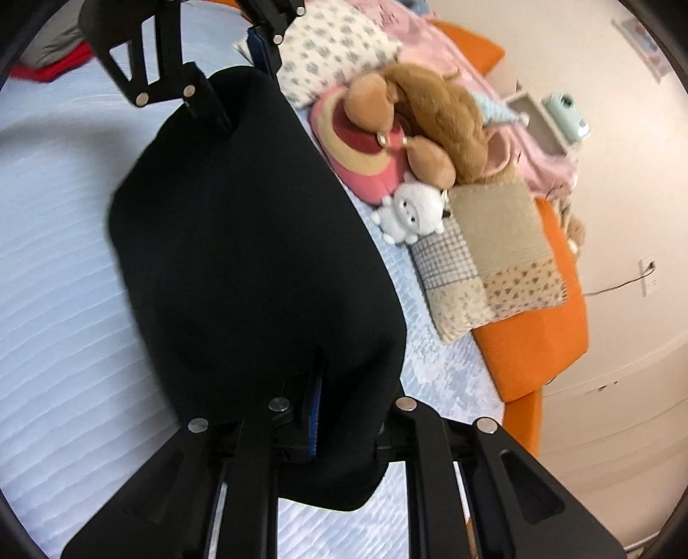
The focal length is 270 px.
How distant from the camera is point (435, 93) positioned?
0.428 metres

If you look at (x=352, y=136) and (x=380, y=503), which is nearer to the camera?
(x=380, y=503)

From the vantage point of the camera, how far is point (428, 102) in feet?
1.455

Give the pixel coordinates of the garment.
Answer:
[249, 240]

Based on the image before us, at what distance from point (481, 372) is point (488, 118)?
28.45 inches

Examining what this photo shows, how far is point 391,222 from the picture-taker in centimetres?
59.4

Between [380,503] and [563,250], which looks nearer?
[380,503]

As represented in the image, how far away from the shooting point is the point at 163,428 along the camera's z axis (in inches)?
6.50

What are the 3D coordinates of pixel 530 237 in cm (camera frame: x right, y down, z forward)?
(41.9, -10.8, 48.7)

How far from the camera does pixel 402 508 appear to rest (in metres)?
0.300

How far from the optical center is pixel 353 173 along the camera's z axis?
55.2cm

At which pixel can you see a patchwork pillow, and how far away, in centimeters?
[494, 254], 51.6 centimeters

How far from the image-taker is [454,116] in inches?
17.41

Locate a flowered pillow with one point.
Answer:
(336, 47)

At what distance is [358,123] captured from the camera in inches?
19.45

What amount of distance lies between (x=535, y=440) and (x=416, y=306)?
0.593m

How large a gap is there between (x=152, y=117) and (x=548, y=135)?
1.031 m

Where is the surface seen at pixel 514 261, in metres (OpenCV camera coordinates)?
(0.371, -0.051, 0.498)

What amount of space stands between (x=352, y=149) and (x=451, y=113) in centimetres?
23.4

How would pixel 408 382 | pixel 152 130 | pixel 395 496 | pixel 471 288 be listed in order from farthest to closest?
pixel 471 288
pixel 408 382
pixel 395 496
pixel 152 130
